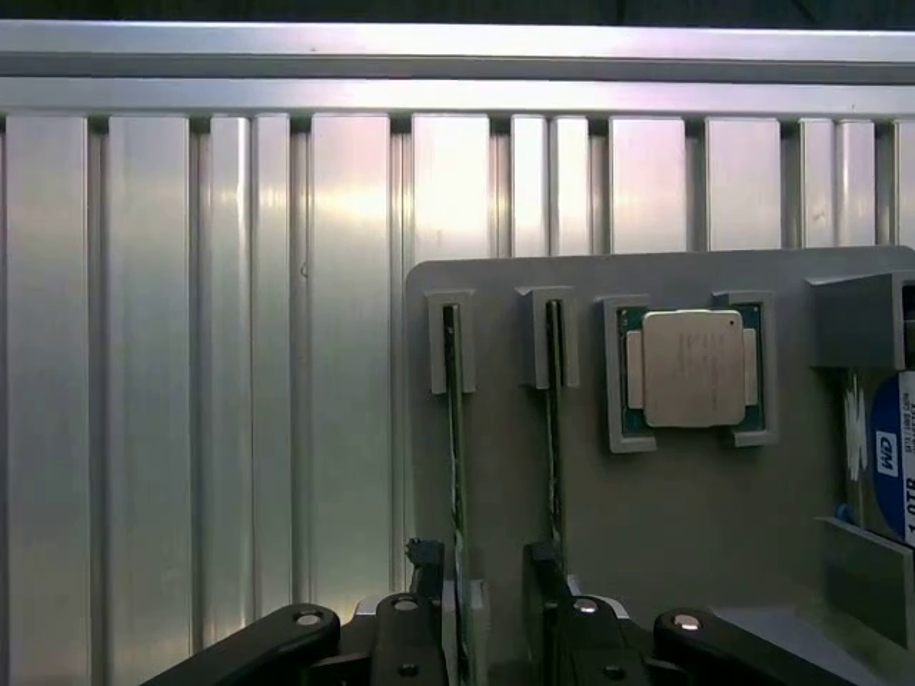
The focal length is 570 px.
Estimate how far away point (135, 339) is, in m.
0.221
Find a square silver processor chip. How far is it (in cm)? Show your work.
Location: (694, 385)
Edges: (694, 310), (694, 426)
Apparent size = 426 - 310 = 116 px
Physical size ≈ 4.3 cm
Depth = focal length · physical size / apparent size = 570 · 4.3 / 116 = 21.1 cm
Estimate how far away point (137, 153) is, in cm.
22.2
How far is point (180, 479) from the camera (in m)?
0.221
